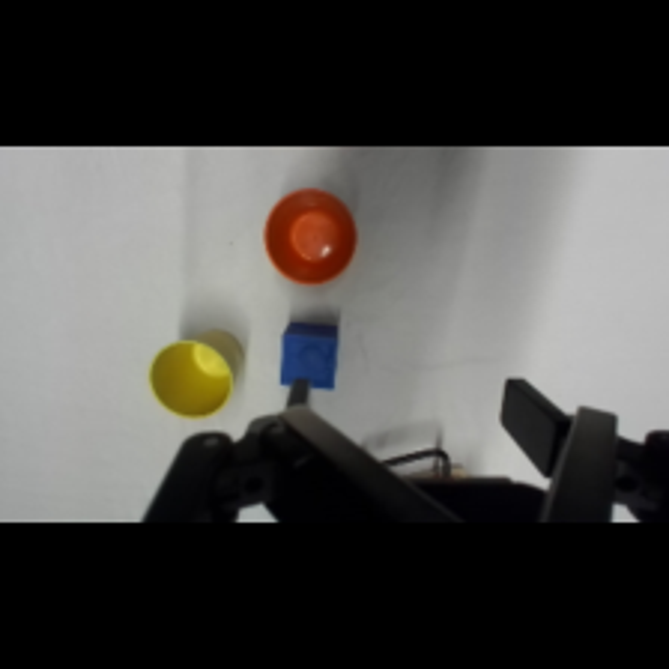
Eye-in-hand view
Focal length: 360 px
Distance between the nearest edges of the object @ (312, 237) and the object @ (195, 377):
0.094 meters
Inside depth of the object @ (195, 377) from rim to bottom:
0.076 meters
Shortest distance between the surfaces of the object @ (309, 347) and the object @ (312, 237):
0.051 meters
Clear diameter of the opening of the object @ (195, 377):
0.074 meters
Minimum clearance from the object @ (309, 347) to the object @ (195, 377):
0.041 meters
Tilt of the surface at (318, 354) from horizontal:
5°
